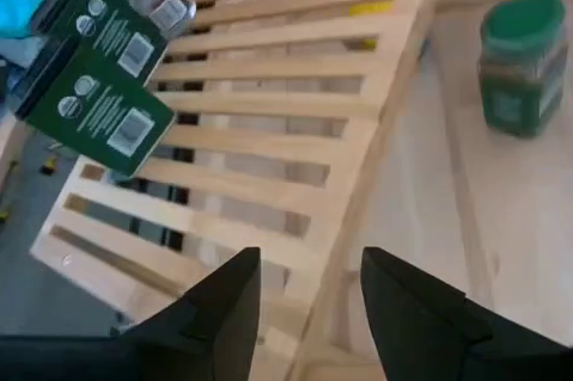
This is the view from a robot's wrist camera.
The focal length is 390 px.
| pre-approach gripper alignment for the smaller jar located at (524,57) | 14.1 cm right, 5.8 cm up |
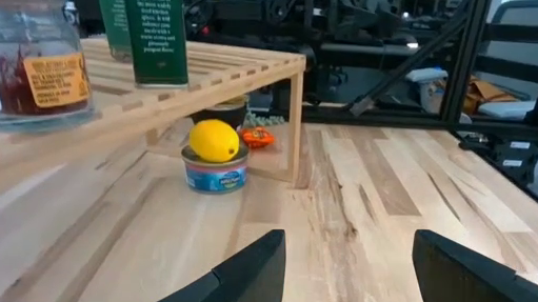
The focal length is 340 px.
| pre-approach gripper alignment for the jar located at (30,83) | 11.9 cm left, 4.8 cm up |
